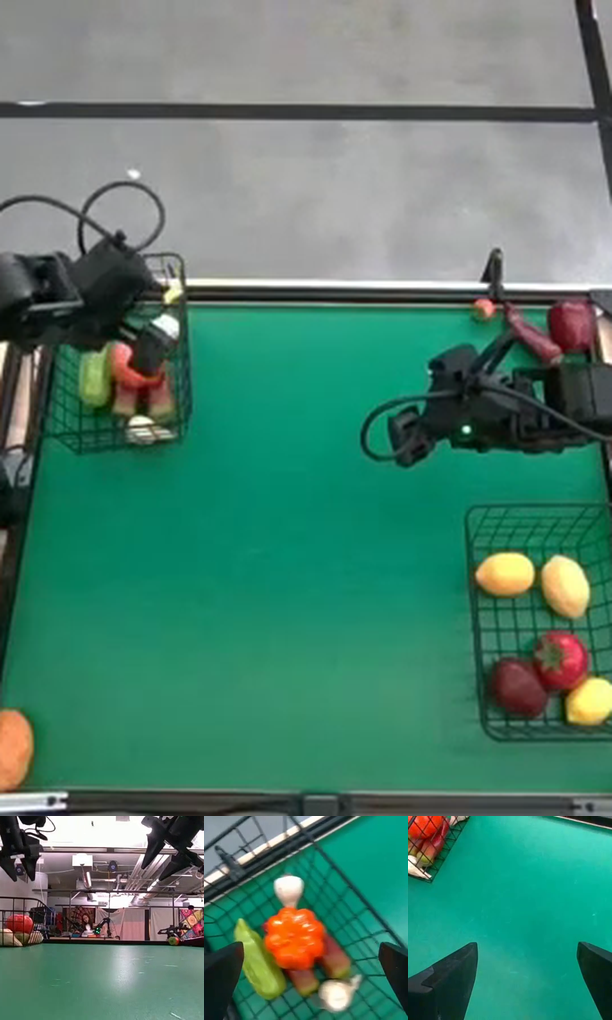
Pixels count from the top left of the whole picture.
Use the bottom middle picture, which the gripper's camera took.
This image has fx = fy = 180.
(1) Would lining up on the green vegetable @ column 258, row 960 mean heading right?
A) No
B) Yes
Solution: A)
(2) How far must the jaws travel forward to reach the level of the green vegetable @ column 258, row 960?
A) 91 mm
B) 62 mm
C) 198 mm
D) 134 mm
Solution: D)
